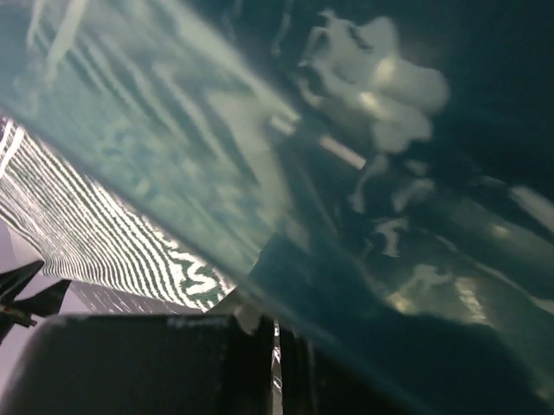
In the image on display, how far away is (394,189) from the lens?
0.330 feet

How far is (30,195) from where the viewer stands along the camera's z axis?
386 millimetres

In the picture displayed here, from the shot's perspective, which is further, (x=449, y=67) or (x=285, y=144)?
(x=285, y=144)

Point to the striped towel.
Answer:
[95,225]

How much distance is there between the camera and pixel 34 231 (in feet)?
1.707

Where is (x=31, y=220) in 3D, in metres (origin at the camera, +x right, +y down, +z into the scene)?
(-0.353, 0.013, 0.475)

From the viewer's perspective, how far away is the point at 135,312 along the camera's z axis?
1.492ft

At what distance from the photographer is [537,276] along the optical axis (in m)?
0.090

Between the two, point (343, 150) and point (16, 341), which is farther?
point (16, 341)

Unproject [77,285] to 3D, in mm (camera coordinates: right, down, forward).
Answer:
(-389, 143, 644)

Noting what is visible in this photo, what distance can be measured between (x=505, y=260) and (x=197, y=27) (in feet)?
0.379

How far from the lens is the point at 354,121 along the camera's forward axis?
0.312 feet

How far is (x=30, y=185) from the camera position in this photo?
1.182 feet

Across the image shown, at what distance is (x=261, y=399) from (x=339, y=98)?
3.01 inches

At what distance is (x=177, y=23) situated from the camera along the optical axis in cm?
11.1

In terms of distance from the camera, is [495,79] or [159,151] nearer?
[495,79]

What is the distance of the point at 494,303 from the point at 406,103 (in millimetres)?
68

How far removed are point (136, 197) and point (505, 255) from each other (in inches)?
7.81
